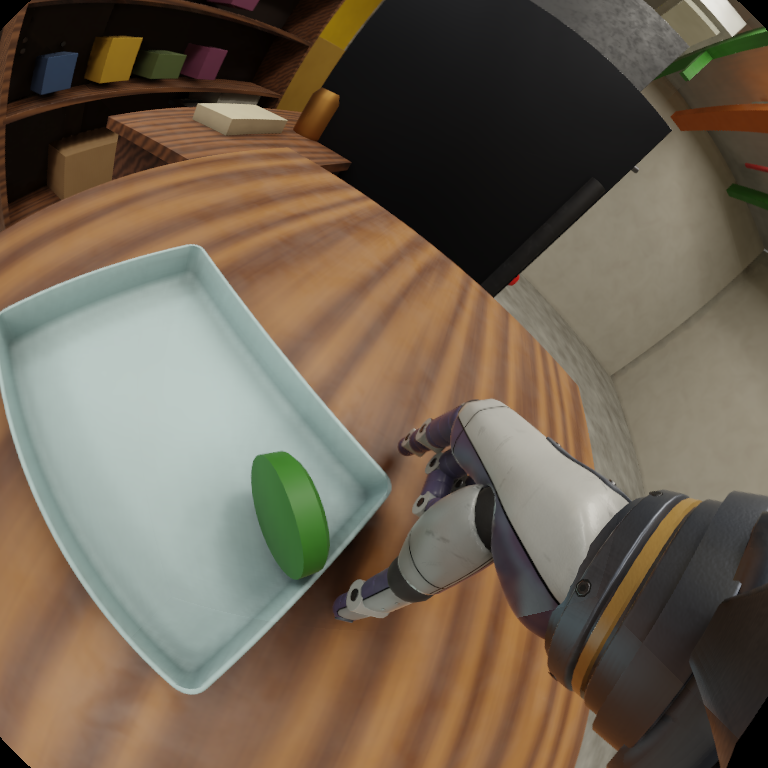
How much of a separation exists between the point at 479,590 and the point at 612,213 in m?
5.328

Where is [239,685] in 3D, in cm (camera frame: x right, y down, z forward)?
(-7.2, 15.0, 9.3)

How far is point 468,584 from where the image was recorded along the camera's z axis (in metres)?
0.200

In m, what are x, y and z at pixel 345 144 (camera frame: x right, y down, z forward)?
(-0.151, -0.937, 0.976)

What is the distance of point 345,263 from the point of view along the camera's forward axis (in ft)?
1.094

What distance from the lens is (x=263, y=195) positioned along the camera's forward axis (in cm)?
32.4

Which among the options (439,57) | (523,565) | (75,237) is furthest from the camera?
(439,57)

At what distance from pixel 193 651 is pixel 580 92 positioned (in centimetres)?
144.0

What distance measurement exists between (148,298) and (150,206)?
13.7 centimetres

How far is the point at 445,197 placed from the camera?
102.2 cm

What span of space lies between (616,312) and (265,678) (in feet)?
19.538

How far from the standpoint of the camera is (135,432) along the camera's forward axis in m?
0.132

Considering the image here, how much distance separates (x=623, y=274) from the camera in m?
3.832

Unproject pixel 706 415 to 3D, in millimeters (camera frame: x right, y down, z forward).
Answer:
(4581, 447, 2762)

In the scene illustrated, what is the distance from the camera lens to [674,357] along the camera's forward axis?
3.783 m

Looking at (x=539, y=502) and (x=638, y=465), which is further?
(x=638, y=465)

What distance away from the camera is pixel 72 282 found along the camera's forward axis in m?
0.116

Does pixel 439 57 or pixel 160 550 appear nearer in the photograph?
pixel 160 550

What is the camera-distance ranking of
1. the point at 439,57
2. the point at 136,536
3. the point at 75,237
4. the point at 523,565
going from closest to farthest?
the point at 523,565 → the point at 136,536 → the point at 75,237 → the point at 439,57

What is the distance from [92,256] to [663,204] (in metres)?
5.836

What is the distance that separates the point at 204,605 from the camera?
10.8 centimetres

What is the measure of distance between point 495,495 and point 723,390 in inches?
215.16
